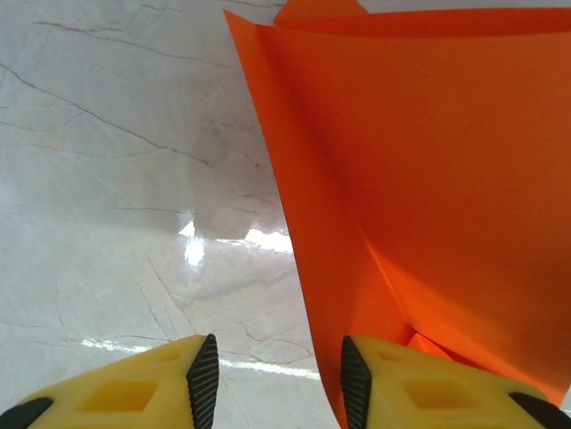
The real-world distance between the point at (486, 410) and the paper plane @ (439, 167) is approximately 60 mm.
The real-world distance between the point at (470, 372) and the point at (59, 28) is approximately 120 mm.
The real-world distance between the point at (448, 54) and the point at (2, 29) is approximately 111 mm.
The real-world distance between the point at (353, 66) and the point at (236, 217) is approximately 54 mm.
Of the point at (59, 28) and the point at (486, 410), the camera is farther from the point at (59, 28).
Along the camera's viewing axis, the paper plane @ (439, 167) is 102 mm out.
For the point at (2, 29) versus the point at (470, 372), the deeper object is the point at (2, 29).
From the look of it, the point at (353, 66) is 94 mm from the camera.
